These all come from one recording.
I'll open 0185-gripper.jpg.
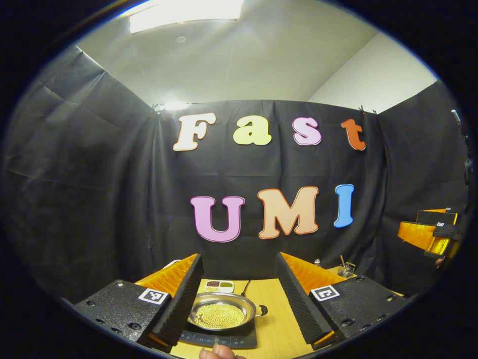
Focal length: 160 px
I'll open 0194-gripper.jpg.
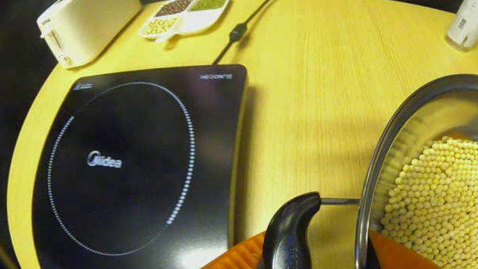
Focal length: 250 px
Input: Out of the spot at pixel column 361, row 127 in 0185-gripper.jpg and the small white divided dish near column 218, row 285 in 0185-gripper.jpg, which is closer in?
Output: small white divided dish near column 218, row 285 in 0185-gripper.jpg
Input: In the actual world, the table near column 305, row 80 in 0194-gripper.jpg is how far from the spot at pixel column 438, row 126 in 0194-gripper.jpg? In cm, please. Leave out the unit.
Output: 16.2
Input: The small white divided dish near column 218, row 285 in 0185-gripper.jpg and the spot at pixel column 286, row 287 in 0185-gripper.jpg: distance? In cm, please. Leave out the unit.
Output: 78.9
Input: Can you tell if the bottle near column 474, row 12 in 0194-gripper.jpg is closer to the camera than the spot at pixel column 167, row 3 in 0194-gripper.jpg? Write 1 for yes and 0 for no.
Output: 1
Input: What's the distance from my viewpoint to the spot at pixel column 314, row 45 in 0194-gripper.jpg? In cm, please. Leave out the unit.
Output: 30.1
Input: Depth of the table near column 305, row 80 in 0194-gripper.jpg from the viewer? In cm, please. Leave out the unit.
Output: 27.0
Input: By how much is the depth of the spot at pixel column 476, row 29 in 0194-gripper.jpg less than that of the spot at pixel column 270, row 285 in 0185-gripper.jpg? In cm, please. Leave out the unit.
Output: 45.8
